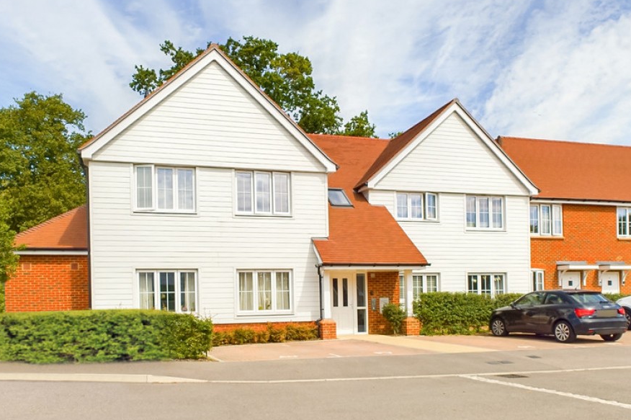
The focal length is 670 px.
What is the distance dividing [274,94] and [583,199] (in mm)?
17188

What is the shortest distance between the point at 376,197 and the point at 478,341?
672cm

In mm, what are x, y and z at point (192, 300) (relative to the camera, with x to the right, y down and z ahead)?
(-3547, 2616, 19599)

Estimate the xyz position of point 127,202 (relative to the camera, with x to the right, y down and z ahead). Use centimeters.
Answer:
(-531, -21, 1903)

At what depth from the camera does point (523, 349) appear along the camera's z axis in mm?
17239

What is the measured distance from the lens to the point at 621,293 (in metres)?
27.2

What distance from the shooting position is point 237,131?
20.3 metres

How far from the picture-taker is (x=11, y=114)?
1826 inches

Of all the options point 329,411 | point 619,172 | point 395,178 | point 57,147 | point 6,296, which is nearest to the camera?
point 329,411

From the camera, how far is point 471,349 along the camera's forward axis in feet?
56.6

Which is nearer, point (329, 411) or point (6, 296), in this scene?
point (329, 411)

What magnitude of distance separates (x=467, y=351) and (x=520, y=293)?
8.68 m

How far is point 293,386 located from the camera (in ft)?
38.1

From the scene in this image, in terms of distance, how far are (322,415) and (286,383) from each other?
10.4ft

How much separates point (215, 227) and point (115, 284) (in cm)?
322

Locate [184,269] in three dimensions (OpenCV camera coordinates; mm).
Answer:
(-3788, 1697, 19519)

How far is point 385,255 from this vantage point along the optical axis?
2112cm

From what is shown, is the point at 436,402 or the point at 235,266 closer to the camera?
the point at 436,402

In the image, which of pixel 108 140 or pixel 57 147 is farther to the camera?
pixel 57 147

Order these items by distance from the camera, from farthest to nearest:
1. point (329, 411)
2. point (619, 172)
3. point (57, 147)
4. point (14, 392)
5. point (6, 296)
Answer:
1. point (57, 147)
2. point (619, 172)
3. point (6, 296)
4. point (14, 392)
5. point (329, 411)

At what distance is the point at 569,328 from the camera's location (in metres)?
18.5

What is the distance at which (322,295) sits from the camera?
67.5ft

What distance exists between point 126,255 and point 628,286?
2125 cm
